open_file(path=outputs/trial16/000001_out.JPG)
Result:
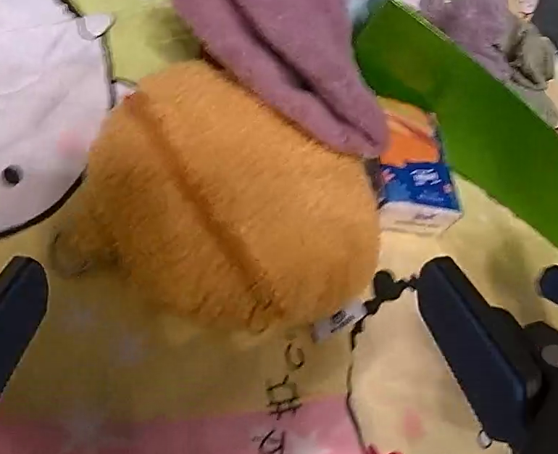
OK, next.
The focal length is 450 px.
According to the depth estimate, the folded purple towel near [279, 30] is 15.8 centimeters from the camera.
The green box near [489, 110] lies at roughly 23.9 centimeters from the camera.
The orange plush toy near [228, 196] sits 14.9 centimeters from the camera.
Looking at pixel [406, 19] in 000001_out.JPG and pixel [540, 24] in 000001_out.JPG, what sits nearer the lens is pixel [406, 19] in 000001_out.JPG.
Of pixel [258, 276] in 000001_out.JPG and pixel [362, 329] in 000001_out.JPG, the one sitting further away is pixel [362, 329] in 000001_out.JPG.
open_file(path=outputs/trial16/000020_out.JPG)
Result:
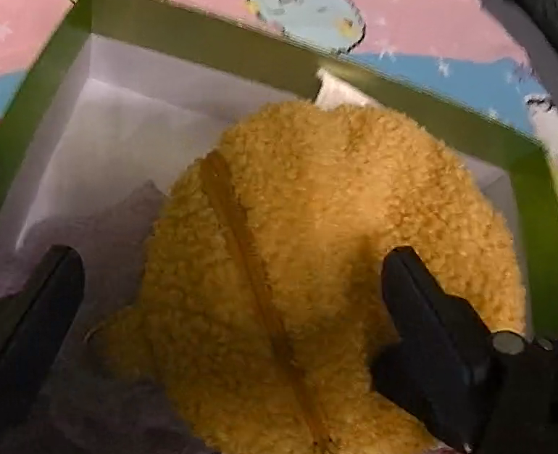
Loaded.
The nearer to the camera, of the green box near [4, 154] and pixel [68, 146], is the green box near [4, 154].
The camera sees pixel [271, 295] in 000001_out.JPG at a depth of 14.6 centimeters.
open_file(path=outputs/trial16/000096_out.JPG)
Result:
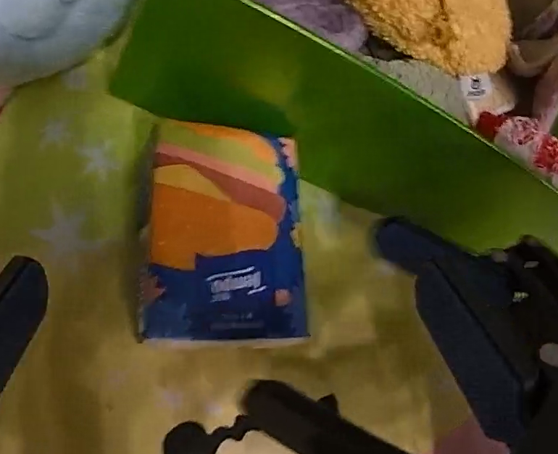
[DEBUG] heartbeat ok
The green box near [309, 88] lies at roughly 13.4 centimeters from the camera.
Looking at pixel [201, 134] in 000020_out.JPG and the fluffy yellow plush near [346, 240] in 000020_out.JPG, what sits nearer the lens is the fluffy yellow plush near [346, 240] in 000020_out.JPG.
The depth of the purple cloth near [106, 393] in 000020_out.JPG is 11.1 centimeters.
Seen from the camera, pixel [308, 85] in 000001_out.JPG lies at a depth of 17.3 centimeters.
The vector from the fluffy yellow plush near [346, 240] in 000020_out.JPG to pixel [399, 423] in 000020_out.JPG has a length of 5.4 centimeters.
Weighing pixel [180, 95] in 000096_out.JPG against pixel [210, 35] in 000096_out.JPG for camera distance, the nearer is pixel [210, 35] in 000096_out.JPG.
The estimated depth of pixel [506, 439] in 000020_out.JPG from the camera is 5.7 centimeters.
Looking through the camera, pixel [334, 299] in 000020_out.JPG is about 11.3 centimeters away.
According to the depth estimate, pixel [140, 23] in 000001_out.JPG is 20.4 centimeters from the camera.
